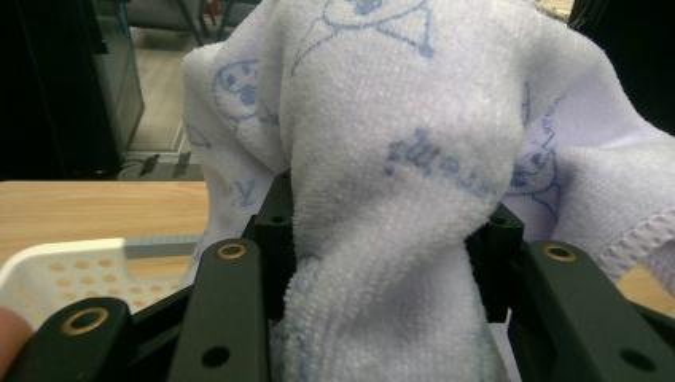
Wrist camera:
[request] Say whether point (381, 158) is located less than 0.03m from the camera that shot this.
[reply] no
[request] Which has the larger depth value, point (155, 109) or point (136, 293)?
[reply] point (155, 109)
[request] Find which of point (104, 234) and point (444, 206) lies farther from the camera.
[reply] point (104, 234)
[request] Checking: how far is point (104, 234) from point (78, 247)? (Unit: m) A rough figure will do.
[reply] 0.13
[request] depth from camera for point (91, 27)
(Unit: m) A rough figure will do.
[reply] 1.08
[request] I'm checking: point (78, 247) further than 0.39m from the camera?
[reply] no
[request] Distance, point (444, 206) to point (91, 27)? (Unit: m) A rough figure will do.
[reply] 1.39
